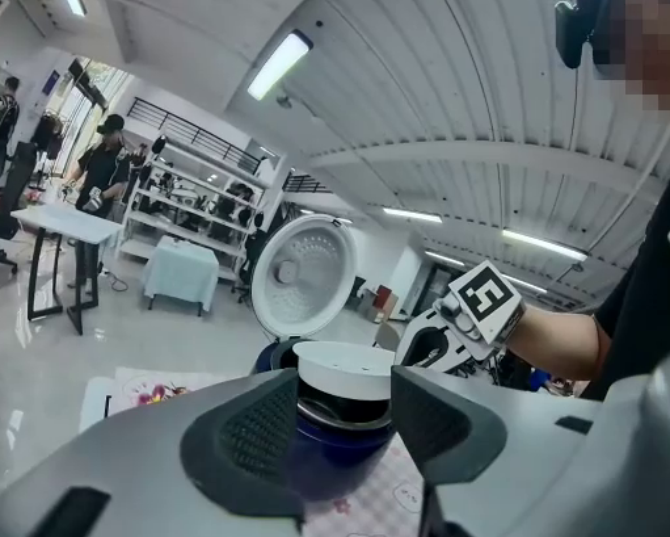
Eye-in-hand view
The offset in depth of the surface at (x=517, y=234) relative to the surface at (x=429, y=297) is -9 feet.
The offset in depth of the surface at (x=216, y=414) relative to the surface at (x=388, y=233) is -16 feet.
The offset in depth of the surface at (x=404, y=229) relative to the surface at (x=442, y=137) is 10 feet.
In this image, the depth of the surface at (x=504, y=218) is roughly 9 feet.
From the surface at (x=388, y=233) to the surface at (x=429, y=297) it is 6 feet.
